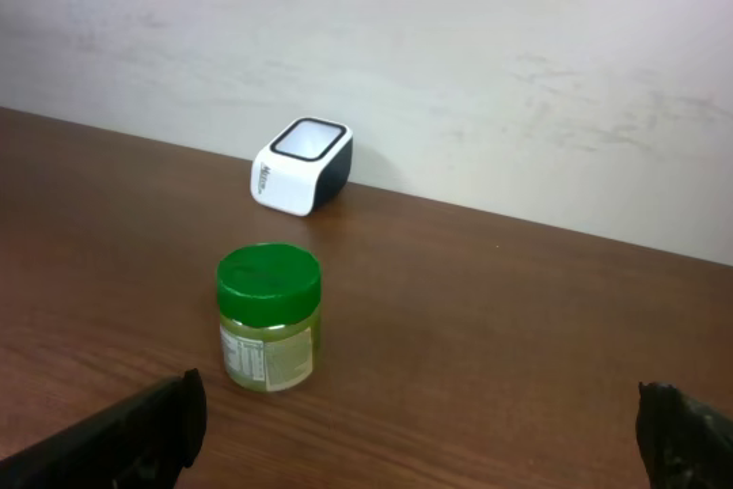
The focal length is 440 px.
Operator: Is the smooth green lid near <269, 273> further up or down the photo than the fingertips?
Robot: up
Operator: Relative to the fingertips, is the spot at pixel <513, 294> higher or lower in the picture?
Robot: higher
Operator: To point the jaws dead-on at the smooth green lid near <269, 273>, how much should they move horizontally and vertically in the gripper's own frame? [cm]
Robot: 9.1 to the left, 6.3 down
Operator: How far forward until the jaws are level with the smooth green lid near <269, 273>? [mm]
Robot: 174
